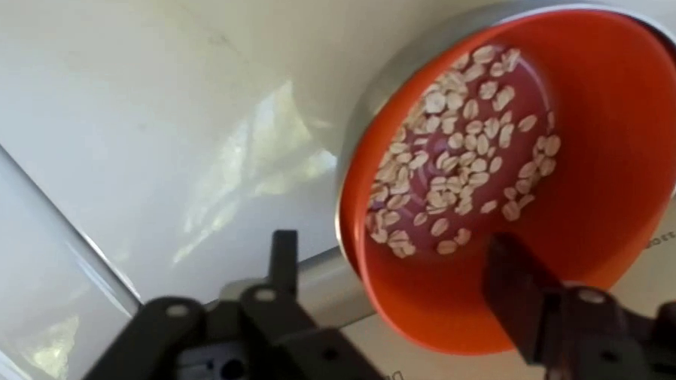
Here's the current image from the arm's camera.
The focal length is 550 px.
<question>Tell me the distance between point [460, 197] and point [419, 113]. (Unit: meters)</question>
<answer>About 0.041 m.</answer>
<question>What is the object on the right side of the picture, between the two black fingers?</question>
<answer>It is an orange-red bowl with flakes that look like oats in it.</answer>
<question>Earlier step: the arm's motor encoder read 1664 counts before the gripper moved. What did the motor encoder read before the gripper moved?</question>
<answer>1664 counts</answer>
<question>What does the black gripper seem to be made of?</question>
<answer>Probably plastic or metal</answer>
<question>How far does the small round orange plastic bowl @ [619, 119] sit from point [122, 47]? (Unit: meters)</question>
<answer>approx 0.178 m</answer>
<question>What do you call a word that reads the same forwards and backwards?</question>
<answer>A palindrome</answer>
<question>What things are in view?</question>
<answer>A bowl, oat-like flakes, a white surface, black gripper fingers</answer>
